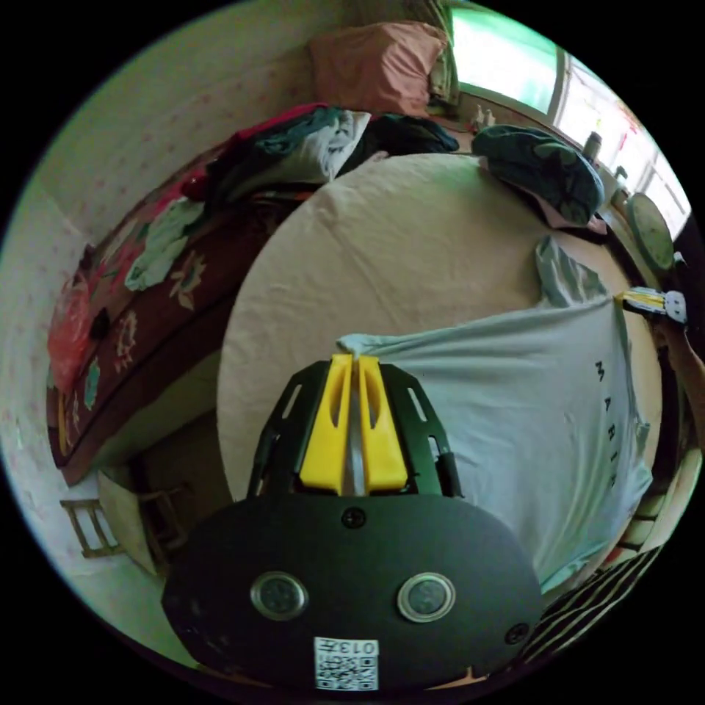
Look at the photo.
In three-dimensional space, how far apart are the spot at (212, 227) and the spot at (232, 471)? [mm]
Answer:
approx. 499 millimeters
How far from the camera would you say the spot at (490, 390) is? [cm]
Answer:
approx. 16.7 centimeters
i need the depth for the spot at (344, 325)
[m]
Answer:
approx. 0.199 meters
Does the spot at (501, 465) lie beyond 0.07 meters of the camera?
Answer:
yes
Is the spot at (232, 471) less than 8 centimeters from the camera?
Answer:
no
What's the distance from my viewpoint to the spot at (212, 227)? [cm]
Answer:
approx. 35.3 centimeters
